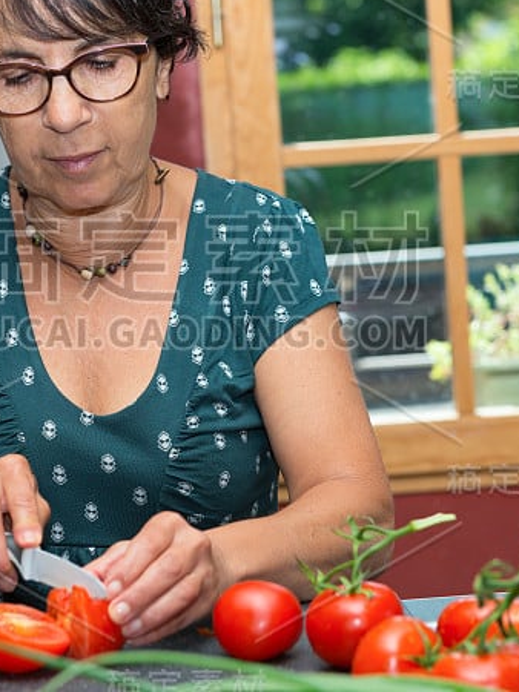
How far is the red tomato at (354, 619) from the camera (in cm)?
83.7
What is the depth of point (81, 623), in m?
0.891
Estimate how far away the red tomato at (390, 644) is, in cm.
75.7
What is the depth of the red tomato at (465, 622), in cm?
80.7
